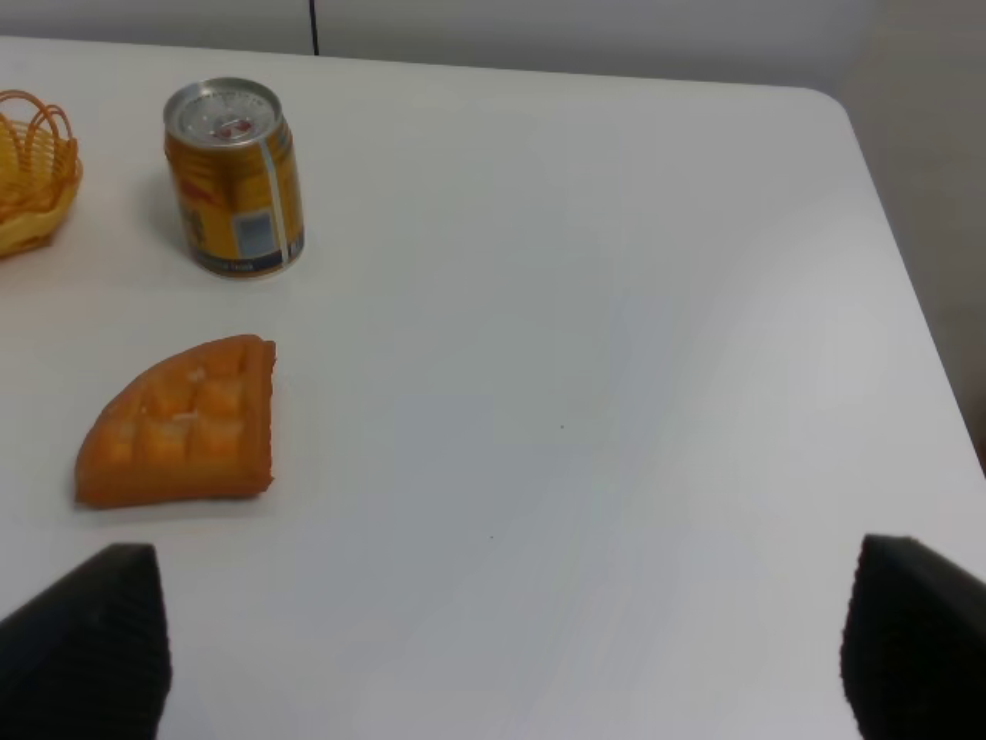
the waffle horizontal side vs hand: Left.
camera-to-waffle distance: 17 in.
